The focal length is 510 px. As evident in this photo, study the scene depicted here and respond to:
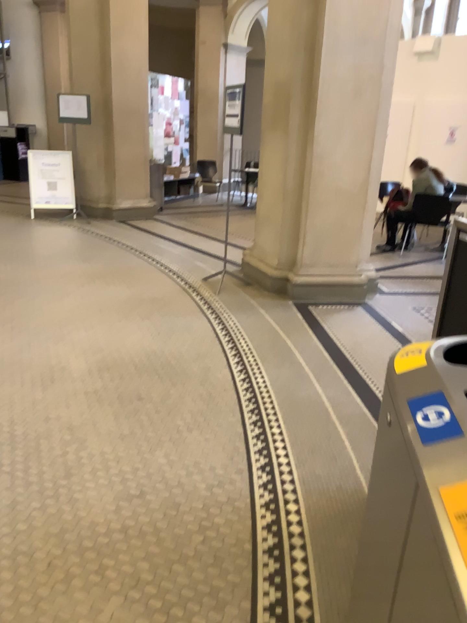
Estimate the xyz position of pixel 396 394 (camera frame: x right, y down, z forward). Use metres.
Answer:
(0.34, 0.18, 1.09)

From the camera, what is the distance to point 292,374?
10.8ft

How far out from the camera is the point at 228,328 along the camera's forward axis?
399 cm

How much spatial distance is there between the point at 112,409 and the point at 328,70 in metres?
3.20

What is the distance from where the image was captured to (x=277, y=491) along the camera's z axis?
2.23 meters

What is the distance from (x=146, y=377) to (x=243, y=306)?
5.00ft

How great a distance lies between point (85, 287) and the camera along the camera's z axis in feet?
15.6

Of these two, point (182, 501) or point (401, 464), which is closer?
point (401, 464)

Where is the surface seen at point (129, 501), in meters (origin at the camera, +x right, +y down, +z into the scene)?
(-0.44, 0.79, 2.13)

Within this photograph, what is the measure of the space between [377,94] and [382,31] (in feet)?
1.53

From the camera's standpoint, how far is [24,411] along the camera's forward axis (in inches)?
109

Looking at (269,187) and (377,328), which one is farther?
(269,187)

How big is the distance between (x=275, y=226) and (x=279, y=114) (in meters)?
1.00

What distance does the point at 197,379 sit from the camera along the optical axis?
10.4 ft

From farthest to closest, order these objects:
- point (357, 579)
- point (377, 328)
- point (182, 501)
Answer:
1. point (377, 328)
2. point (182, 501)
3. point (357, 579)

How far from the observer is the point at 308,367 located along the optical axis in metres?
3.42

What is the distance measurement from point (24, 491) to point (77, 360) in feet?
4.18

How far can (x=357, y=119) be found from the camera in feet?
14.3

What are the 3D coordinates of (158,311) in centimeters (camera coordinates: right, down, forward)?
(-63, 2, 427)

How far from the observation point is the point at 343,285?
480 centimetres

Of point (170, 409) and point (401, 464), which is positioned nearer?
point (401, 464)

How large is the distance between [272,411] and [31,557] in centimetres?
142

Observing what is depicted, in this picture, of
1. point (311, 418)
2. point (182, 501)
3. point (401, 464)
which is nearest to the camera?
point (401, 464)
